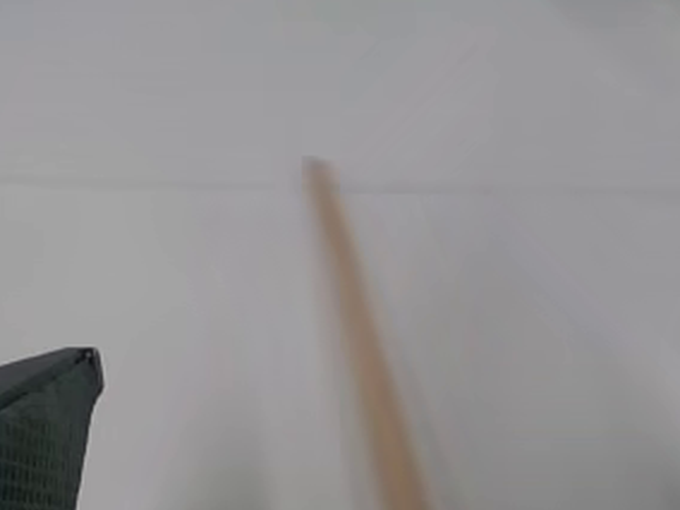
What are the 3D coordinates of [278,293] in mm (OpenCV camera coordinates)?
(-14, 9, 223)

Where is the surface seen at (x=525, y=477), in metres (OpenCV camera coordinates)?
(0.034, 0.041, 0.172)

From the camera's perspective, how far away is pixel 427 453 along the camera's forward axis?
177mm

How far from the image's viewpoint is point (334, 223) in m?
0.250

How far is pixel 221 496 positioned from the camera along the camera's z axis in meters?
0.168

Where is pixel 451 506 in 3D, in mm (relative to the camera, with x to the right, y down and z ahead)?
(20, 45, 166)

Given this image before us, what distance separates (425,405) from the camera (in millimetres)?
189

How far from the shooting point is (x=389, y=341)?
0.207m

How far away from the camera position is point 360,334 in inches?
8.24

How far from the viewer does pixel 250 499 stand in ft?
0.549

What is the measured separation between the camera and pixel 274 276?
0.229 meters

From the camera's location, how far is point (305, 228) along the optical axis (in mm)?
249
